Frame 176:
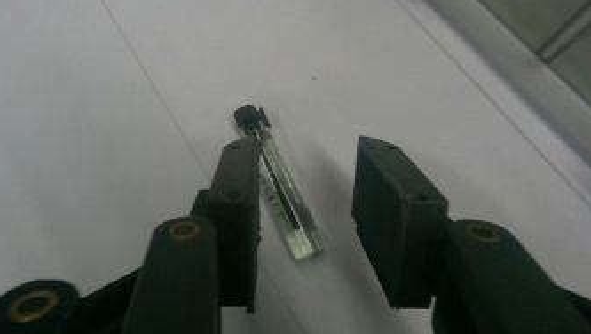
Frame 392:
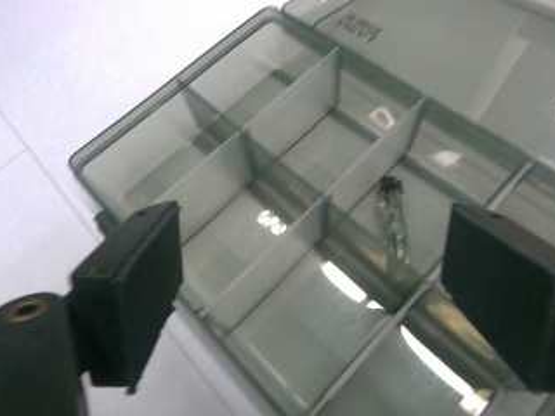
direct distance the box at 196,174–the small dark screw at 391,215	3.7 in
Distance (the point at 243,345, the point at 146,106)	4.7 in
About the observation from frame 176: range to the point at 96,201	5.1 in
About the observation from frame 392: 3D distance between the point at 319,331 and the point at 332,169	3.2 in
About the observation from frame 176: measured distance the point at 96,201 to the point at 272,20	3.6 in
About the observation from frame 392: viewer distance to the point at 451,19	9.1 in
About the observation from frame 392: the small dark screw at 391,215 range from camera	7.1 in
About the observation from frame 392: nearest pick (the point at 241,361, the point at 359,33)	The point at 241,361
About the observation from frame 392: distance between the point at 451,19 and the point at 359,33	2.2 in
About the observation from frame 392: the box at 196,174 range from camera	6.3 in
